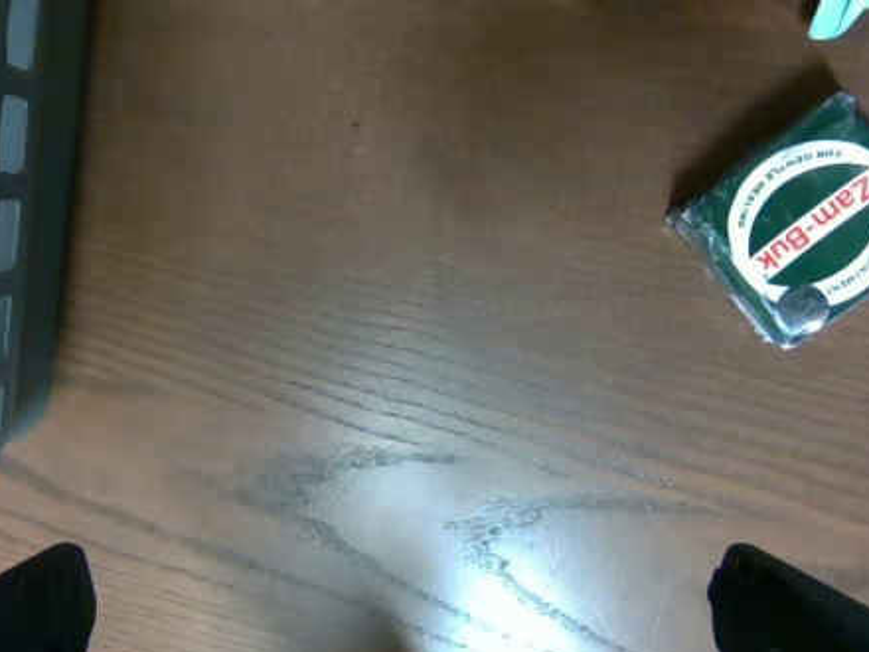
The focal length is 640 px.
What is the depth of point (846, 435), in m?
0.247
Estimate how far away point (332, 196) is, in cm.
26.6
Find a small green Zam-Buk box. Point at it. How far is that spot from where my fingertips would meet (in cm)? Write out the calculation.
Where the fingertips would meet: at (389, 584), depth ≈ 9.5 cm
Small green Zam-Buk box: at (814, 220), depth ≈ 21.4 cm
Forward = object depth − fingertip depth = 21.4 − 9.5 = 11.9 cm
Right of the fingertips ≈ 14.2 cm
Down from the fingertips ≈ -8.0 cm
Total distance = √(forward² + right² + down²) = √(11.9² + 14.2² + (-8.0)²) = 20.2 cm
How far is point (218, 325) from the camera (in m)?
0.285
